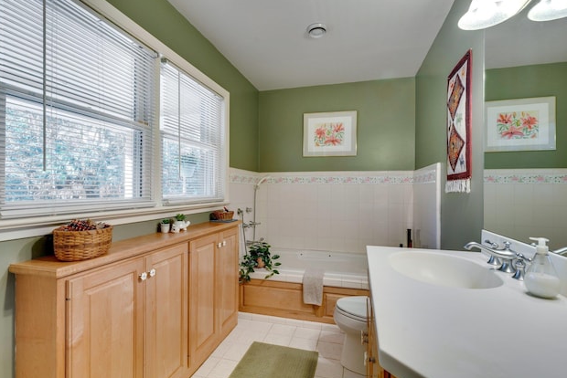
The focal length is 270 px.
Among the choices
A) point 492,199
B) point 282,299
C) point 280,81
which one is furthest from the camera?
point 280,81

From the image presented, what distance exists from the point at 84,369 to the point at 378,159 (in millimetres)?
3112

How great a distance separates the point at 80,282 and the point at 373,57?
2.88m

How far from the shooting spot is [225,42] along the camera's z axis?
239cm

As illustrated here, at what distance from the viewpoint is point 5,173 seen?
3.24ft

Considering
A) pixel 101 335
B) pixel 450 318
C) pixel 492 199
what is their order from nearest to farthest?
pixel 450 318 < pixel 101 335 < pixel 492 199

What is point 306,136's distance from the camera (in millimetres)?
3441

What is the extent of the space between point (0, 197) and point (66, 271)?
369 mm

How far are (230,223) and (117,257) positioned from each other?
3.67 feet

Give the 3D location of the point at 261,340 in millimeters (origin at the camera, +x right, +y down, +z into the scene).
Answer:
(-192, 1284, 2256)

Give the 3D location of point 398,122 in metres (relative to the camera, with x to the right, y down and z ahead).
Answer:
(1.36, -0.79, 3.17)

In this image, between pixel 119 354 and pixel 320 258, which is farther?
pixel 320 258

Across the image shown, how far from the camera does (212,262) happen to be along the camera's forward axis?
6.50 feet

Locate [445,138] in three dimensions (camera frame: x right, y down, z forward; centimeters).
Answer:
(127, -40, 209)

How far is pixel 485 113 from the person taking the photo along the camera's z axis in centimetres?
140

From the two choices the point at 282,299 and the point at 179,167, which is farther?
the point at 282,299

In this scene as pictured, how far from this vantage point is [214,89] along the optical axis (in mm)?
2389

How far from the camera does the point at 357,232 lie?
10.7 ft

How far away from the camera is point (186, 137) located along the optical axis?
2.05 metres

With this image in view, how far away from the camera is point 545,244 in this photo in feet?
3.23

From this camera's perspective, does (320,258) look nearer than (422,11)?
No

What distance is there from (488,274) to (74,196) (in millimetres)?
1879

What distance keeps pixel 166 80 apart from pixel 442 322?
6.56 feet
